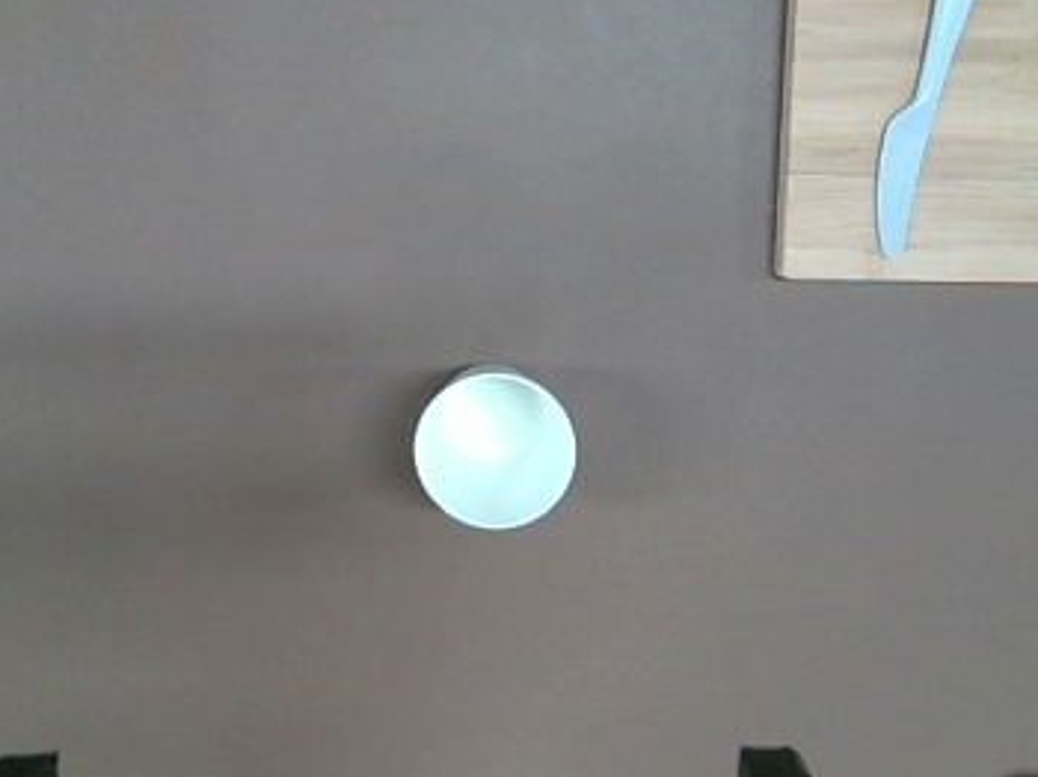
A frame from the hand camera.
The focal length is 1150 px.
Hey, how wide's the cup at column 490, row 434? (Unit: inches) Somewhere near 2.9 in.
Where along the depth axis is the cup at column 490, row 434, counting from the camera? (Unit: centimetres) It's about 54.1 cm away.
